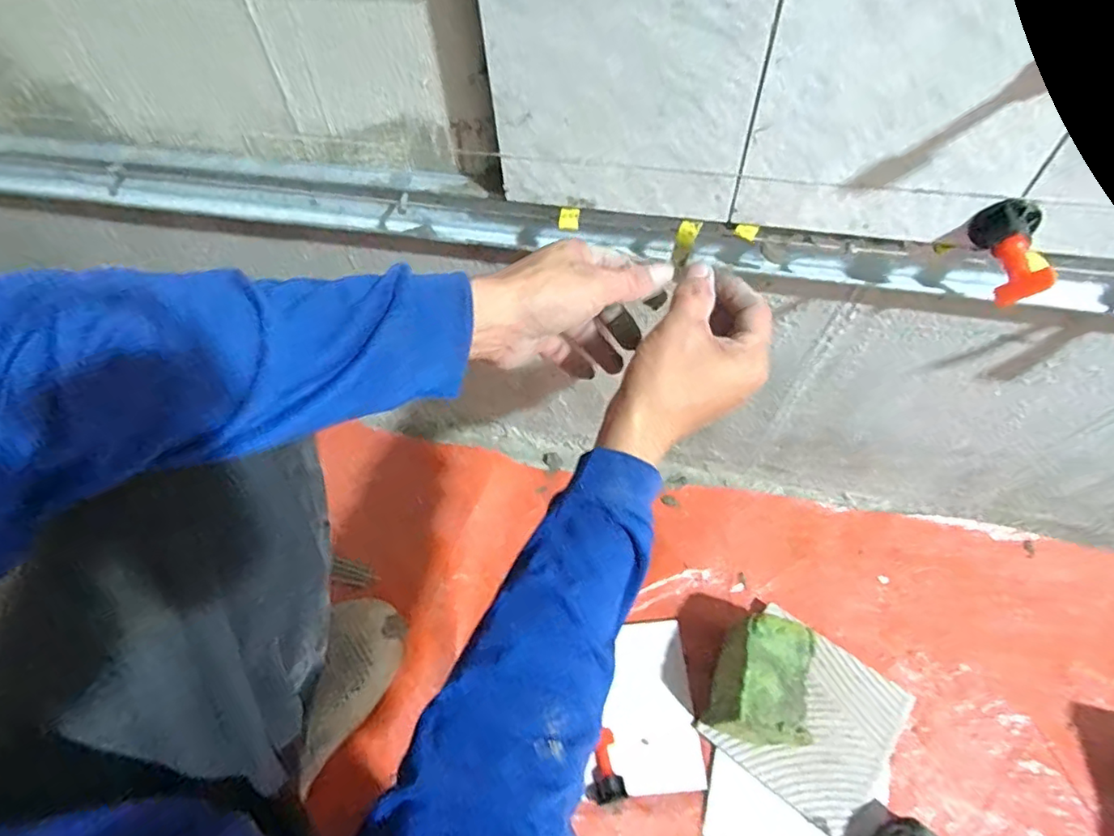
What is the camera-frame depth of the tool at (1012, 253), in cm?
30.8
